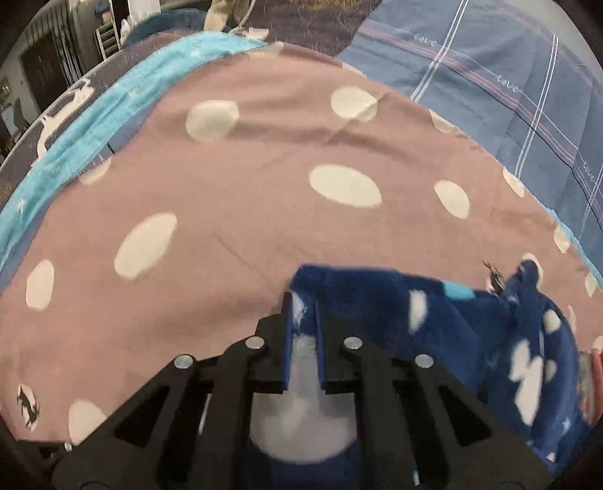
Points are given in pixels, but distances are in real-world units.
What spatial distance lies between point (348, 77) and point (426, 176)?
0.202 m

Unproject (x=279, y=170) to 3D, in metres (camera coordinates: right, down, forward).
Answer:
(-0.020, -0.065, 0.209)

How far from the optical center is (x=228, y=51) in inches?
11.33

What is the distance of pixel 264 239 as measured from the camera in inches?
6.24

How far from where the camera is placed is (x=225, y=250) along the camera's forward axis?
15.2cm

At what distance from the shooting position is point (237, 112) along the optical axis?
258mm

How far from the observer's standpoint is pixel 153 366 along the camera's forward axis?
10.6cm

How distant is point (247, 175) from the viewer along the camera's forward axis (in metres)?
0.204

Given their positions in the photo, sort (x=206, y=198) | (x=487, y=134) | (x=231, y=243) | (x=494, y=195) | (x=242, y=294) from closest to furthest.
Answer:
1. (x=242, y=294)
2. (x=231, y=243)
3. (x=206, y=198)
4. (x=494, y=195)
5. (x=487, y=134)

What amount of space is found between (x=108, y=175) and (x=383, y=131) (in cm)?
37.5

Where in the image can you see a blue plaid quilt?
(509,83)

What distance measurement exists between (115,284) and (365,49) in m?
0.719

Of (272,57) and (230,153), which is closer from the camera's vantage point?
(230,153)

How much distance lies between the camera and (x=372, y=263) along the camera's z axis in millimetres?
158

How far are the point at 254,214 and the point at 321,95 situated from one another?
225mm

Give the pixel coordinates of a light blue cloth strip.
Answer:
(113, 109)

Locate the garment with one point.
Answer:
(471, 324)

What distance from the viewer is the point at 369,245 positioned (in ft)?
0.551

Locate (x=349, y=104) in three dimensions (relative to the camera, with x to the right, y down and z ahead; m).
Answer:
(0.069, -0.194, 0.286)

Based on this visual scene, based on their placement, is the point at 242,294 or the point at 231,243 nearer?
the point at 242,294
